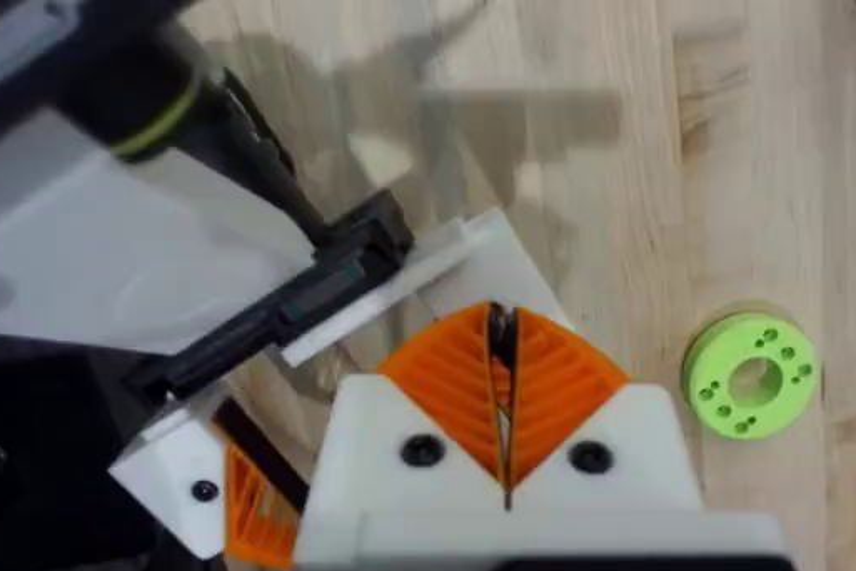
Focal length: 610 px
How far away from the viewer does the green disc sit?
Answer:
Looking through the camera, the green disc is about 42.7 cm away.
depth of the small dark screw @ (422,448)
Answer:
The range from the camera to the small dark screw @ (422,448) is 14.0 cm.
Do you know how wide the green disc is?
Answer:
The physical width of the green disc comes out to 9.0 cm.
